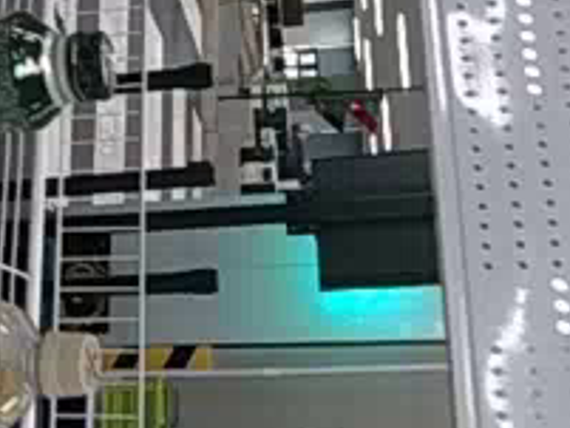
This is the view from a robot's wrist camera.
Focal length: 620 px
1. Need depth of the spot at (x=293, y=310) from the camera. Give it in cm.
207.9cm
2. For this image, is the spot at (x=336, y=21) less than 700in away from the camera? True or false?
True
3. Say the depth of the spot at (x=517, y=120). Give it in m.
0.523m
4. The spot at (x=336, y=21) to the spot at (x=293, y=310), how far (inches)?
266.0in
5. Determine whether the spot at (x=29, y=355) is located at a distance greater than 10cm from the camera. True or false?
True
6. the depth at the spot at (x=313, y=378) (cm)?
198.4cm
